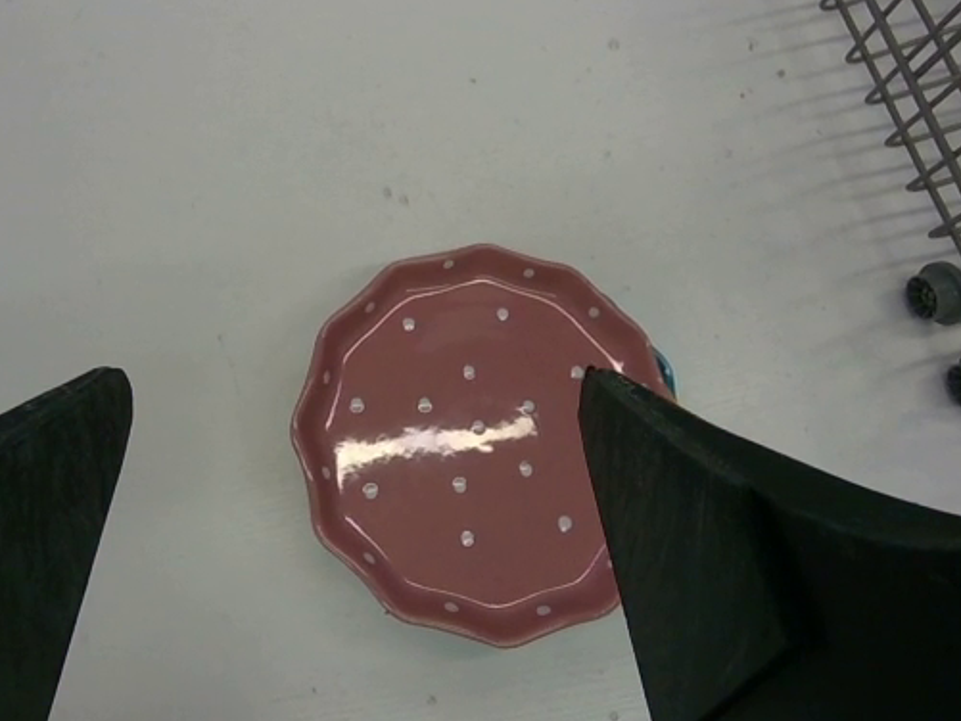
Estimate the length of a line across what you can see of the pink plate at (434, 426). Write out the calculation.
Actual size ~ 18.7 cm
Edges: (427, 624), (518, 255)
Size in the image = sqrt((518 - 427)**2 + (624 - 255)**2) = 380 px
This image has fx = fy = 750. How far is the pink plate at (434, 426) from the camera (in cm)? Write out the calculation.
Depth = focal length * actual size / size in the image = 750 * 18.7 / 380 = 36.9 cm
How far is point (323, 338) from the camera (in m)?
0.364
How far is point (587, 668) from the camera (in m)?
0.379
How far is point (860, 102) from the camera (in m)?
0.465
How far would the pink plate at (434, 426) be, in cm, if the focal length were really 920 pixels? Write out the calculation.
Depth = focal length * actual size / size in the image = 920 * 18.7 / 380 = 45.3 cm
